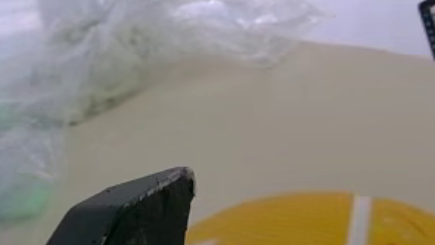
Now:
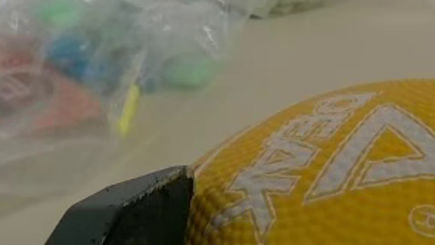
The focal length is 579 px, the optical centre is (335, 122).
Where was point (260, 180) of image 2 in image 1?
out of view
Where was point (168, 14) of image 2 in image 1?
out of view
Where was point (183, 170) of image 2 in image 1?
on the gripper
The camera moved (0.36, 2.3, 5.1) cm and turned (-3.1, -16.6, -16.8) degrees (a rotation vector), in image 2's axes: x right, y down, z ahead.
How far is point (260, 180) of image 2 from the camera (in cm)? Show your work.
Match in image 1: out of view, so can't triangulate
Estimated depth ≈ 10.1 cm
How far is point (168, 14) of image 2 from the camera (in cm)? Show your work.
Match in image 1: out of view, so can't triangulate
Estimated depth ≈ 48.0 cm
